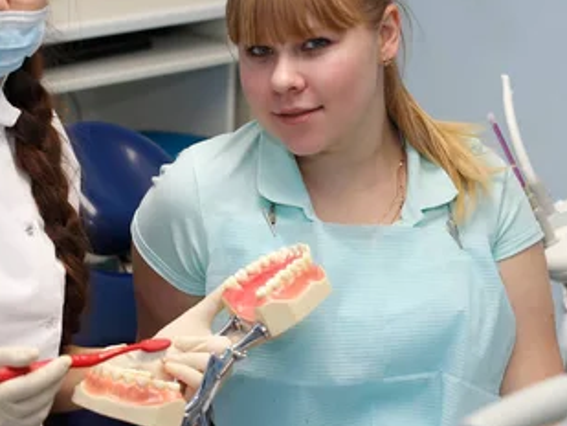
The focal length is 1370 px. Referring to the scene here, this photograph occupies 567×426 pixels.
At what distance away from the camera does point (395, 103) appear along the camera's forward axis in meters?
1.72

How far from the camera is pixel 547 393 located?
83 centimetres

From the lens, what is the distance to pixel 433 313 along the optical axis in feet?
5.15

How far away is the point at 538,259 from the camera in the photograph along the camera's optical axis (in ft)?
5.55

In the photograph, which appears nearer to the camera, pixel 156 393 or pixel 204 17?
pixel 156 393

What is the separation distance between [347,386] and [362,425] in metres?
0.05

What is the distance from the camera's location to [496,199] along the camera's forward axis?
5.51 ft

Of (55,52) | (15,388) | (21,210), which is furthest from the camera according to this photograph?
(55,52)

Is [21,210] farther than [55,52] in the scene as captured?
No

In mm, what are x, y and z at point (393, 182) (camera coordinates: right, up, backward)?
(135, 37, -1687)

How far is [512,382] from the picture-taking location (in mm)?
1698

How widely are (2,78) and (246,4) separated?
0.96 ft

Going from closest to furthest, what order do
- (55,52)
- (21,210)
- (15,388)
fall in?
(15,388) < (21,210) < (55,52)

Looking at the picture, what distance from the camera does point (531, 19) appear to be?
259 cm

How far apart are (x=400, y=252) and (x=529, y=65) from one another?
1129 mm

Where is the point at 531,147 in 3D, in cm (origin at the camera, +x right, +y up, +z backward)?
(48, 13, -267)

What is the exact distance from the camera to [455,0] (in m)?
2.73

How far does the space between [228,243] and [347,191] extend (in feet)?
0.54

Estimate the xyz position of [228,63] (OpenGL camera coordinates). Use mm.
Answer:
(-120, 327, -2997)

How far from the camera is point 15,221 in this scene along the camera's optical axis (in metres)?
1.55

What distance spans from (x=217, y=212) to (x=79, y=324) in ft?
0.83

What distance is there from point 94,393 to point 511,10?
150 centimetres
